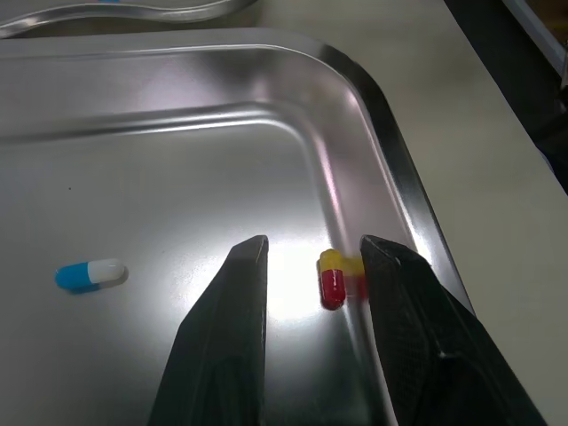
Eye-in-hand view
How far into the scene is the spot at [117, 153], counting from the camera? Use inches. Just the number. 5.4
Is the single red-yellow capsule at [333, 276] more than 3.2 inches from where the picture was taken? yes
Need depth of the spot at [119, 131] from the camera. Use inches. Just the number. 5.5
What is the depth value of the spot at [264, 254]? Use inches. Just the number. 3.6
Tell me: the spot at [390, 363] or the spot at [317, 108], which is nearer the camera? spot at [390, 363]
